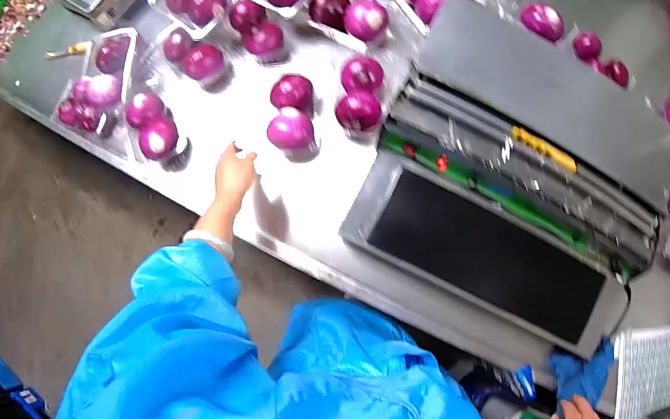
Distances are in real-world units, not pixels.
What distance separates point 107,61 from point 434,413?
796mm

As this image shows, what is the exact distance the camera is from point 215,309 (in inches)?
16.63

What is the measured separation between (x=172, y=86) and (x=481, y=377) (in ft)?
3.875

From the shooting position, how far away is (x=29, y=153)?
1.578 meters

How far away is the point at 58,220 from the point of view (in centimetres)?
151.4

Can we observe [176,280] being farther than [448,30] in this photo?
No

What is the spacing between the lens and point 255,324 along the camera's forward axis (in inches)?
58.00

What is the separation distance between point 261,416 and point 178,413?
5.0 cm

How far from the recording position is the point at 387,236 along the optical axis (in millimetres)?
659

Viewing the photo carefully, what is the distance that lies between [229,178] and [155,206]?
1.119m

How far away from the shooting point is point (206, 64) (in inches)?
27.89

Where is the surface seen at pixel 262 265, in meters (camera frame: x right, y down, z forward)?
(-0.265, 0.206, 1.435)

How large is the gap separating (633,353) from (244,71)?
0.987 m

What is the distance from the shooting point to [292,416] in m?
0.216

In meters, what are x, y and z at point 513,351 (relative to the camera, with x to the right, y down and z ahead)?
(0.310, 0.239, 0.602)

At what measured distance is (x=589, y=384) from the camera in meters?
0.531

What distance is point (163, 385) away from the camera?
224 mm

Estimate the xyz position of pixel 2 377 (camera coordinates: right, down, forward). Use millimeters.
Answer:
(-1612, 798, 1280)

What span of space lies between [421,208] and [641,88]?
24.31 inches
